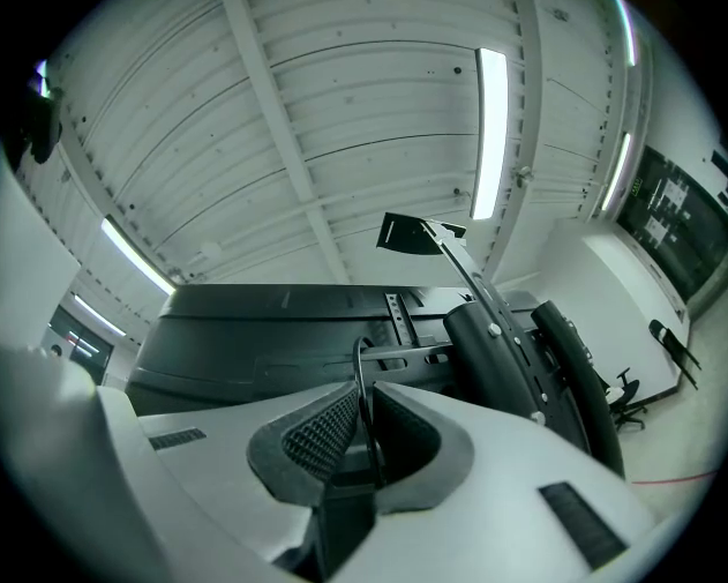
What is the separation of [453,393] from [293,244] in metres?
1.701

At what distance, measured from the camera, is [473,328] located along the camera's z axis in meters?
0.156

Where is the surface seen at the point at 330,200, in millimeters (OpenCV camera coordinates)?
(-229, -629, 1117)

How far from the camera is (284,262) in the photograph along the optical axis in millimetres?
1697

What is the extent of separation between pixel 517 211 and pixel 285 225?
7.583ft

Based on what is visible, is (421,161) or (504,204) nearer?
(421,161)

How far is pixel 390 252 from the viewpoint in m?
1.819

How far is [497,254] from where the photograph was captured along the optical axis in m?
1.910

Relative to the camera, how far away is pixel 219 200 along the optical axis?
109.4 centimetres

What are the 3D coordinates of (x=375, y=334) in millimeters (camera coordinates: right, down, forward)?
(20, 73, 290)

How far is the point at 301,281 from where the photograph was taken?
192.2 centimetres

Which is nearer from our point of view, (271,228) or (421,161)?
(421,161)

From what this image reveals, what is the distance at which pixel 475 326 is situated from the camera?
6.12 inches

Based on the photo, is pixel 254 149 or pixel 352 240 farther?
pixel 352 240

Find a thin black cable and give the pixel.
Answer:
(358, 374)

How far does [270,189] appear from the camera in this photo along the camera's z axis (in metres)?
1.160

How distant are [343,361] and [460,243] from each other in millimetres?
376

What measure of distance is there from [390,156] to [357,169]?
0.272m
